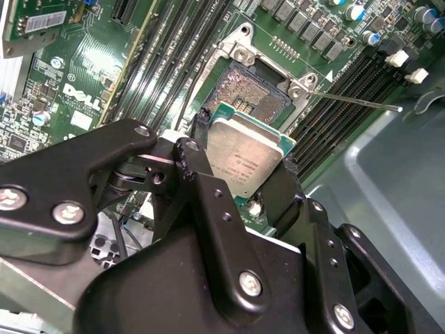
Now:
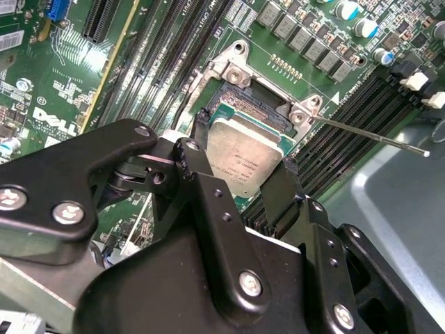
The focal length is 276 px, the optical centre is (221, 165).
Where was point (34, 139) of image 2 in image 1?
[62, 113]
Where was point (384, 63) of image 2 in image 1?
[370, 43]
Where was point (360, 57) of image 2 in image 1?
[350, 38]
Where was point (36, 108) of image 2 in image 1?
[66, 84]
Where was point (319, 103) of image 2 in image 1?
[315, 80]
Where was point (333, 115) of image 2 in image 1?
[327, 91]
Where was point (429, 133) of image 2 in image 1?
[412, 107]
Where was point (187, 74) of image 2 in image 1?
[199, 53]
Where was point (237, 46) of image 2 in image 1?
[243, 29]
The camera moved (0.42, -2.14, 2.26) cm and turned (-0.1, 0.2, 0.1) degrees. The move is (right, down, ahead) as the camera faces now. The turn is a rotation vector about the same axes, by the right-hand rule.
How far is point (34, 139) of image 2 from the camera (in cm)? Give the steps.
Same point in image 1: (62, 113)
Lens distortion: small
Without the rotation = (62, 113) rotated by (0.1, -0.2, -0.1) degrees = (61, 113)
Parallax in x = 61 - 34 = 27 px
Pixels from centre = 61 - 221 = -160 px
Depth = (focal length × move right - pixels from centre × move ahead) / parallax = (276 × 0.42 - (-160) × 2.26) / 27 = (115.92 - (-361.6)) / 27 = 477.52 / 27 = 17.7 cm
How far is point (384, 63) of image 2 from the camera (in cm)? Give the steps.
Same point in image 1: (370, 43)
Lens distortion: small
Without the rotation = (370, 43) rotated by (0.1, -0.2, -0.1) degrees = (369, 42)
Parallax in y = 42 - 63 = -21 px
Pixels from centre = 42 - 165 = -123 px
Depth = (focal length × move down - pixels from centre × move ahead) / parallax = (276 × (-2.14) - (-123) × 2.26) / (-21) = (-590.64 - (-277.98)) / (-21) = -312.66 / (-21) = 14.9 cm
